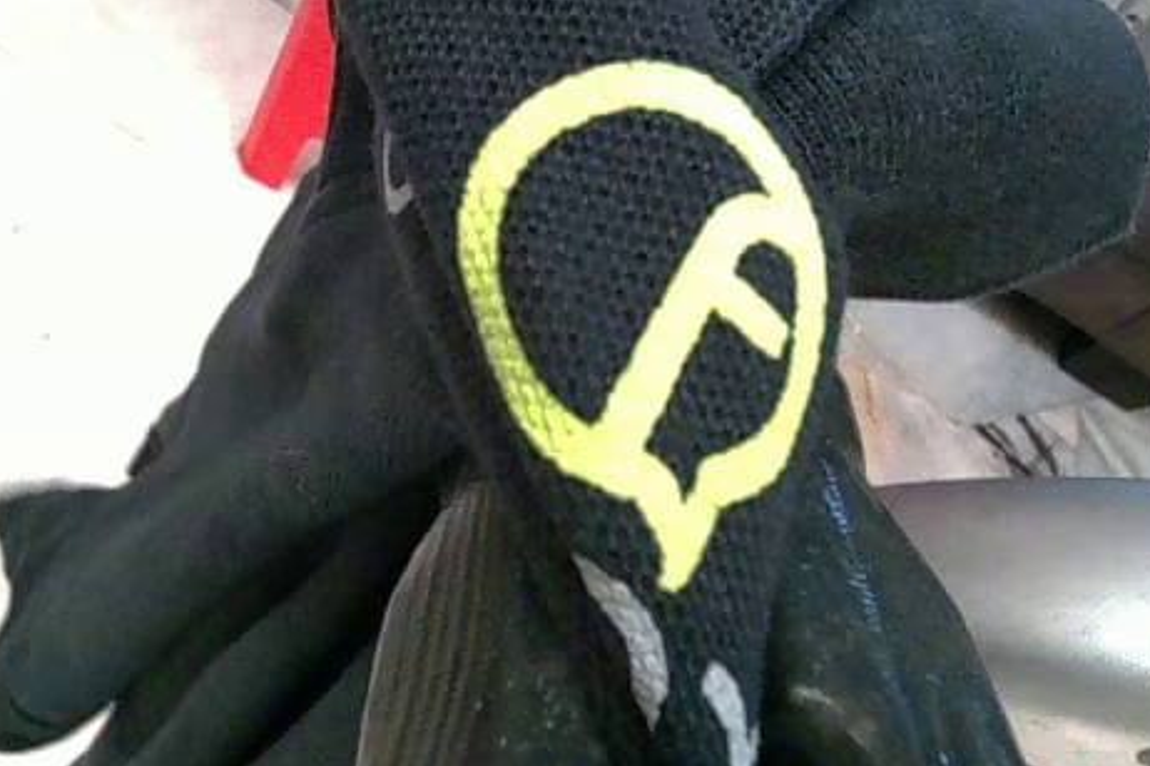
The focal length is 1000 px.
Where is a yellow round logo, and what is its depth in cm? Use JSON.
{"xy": [606, 451], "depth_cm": 5.7}
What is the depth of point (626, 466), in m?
0.057
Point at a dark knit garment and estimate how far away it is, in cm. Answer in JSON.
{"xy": [678, 88], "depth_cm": 6.0}
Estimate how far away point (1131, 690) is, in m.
0.276
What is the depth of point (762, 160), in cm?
6.2
